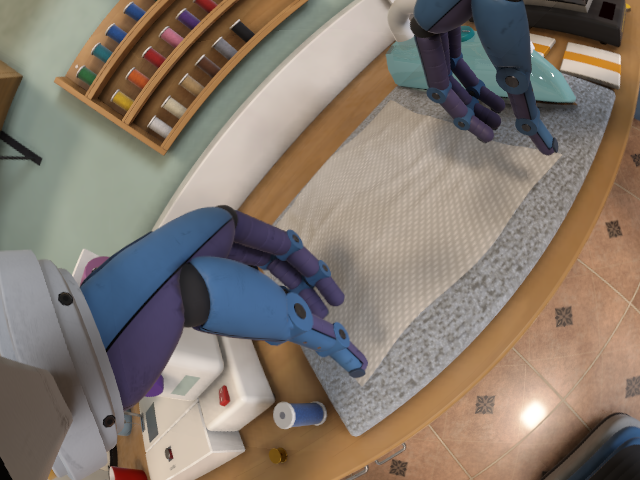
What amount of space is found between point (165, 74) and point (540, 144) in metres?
0.571

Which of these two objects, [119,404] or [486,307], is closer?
[119,404]

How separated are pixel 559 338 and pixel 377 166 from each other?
87.8cm

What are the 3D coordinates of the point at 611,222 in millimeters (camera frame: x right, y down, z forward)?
(1097, -66, 577)

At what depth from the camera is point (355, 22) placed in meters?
0.454

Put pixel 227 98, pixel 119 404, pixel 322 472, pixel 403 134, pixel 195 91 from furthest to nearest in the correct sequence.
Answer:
1. pixel 227 98
2. pixel 195 91
3. pixel 403 134
4. pixel 322 472
5. pixel 119 404

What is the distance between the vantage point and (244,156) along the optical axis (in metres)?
0.529

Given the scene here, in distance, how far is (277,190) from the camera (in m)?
0.513

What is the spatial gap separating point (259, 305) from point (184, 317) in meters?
0.028

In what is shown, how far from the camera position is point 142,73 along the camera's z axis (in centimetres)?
37.7

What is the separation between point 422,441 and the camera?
736 mm

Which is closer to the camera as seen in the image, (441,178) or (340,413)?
(340,413)

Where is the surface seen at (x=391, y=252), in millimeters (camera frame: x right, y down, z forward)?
(75, 13, 276)

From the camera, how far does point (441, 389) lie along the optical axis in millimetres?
194

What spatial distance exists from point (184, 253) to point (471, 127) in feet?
0.680

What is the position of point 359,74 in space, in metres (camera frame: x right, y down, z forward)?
(0.091, -0.381, 0.533)

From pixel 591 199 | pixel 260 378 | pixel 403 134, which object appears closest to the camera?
pixel 591 199

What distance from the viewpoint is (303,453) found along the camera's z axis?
239mm

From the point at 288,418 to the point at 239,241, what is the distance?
0.184 meters

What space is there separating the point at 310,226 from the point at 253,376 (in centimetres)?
21.5

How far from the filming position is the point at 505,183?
21.9 cm

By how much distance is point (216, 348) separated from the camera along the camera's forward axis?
299 millimetres
